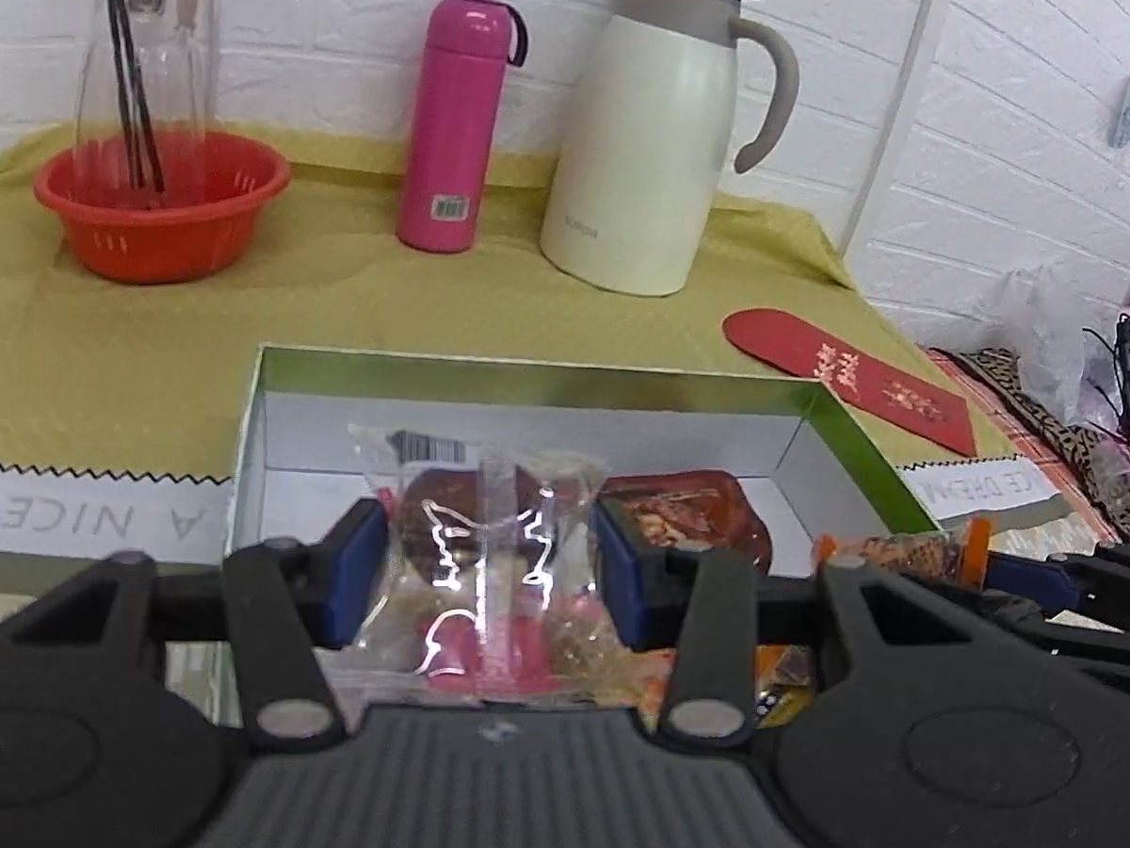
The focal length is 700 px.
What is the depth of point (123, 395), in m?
0.33
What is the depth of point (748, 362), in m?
0.50
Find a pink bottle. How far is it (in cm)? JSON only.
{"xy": [469, 38], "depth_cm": 46.9}
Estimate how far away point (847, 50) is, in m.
0.60
